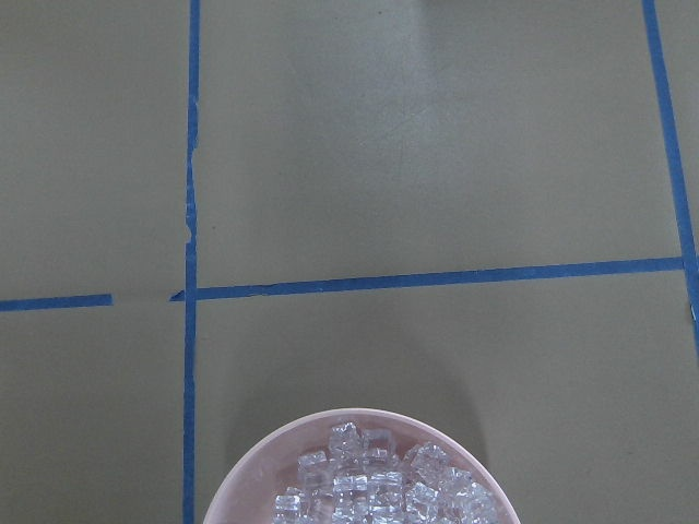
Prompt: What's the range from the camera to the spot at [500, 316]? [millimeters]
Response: 404 millimeters

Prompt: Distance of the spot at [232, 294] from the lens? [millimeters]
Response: 433 millimeters

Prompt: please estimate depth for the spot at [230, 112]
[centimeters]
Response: 45.9 centimeters

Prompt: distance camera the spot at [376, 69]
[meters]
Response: 0.449 meters

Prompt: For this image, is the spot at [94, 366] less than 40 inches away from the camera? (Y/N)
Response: Y

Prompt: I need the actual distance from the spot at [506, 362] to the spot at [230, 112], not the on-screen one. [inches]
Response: 12.7 inches

